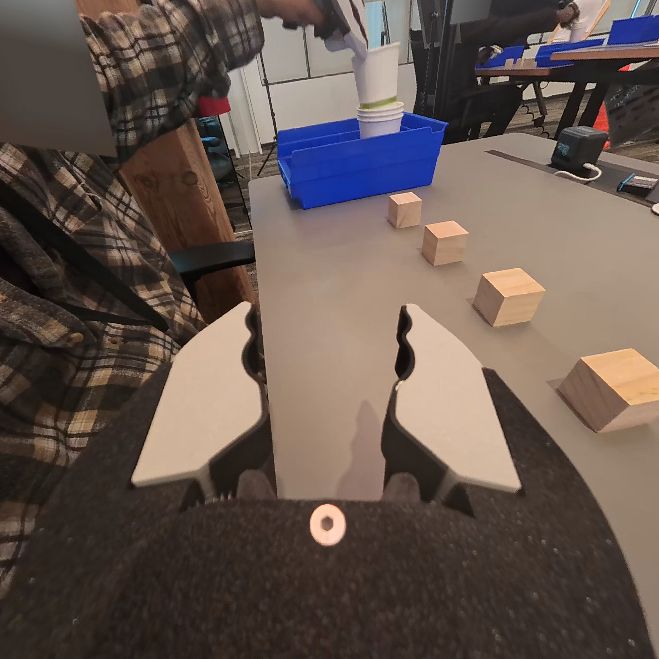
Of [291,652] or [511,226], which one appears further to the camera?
[511,226]

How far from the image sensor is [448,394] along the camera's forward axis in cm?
8.0

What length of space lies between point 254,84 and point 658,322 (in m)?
5.135

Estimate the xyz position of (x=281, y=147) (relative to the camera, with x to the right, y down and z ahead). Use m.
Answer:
(-0.106, -0.408, 0.634)

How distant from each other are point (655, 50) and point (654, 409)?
2086 millimetres

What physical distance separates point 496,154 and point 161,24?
0.680 m

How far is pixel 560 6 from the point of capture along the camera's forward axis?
6.043ft

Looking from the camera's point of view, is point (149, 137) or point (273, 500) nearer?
point (273, 500)

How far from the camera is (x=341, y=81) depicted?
4.257m

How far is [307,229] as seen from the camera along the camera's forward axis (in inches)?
19.01

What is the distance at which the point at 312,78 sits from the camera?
164.12 inches

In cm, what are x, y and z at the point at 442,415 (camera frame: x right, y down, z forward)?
(2.9, 2.2, 7.4)

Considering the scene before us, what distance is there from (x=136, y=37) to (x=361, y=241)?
40.3cm

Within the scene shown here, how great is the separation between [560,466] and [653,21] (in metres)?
2.746

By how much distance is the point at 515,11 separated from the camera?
2116 mm

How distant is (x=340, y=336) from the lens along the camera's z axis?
295mm

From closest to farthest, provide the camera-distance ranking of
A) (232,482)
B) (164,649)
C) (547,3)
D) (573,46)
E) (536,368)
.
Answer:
(164,649) → (232,482) → (536,368) → (573,46) → (547,3)

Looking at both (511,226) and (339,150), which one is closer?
(511,226)

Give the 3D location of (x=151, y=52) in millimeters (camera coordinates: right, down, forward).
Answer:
(-242, -378, 387)

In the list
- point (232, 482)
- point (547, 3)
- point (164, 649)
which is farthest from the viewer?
point (547, 3)

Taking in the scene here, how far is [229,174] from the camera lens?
2.252 m

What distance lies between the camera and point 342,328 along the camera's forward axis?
30.3 centimetres

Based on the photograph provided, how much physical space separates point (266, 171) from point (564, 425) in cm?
411.2
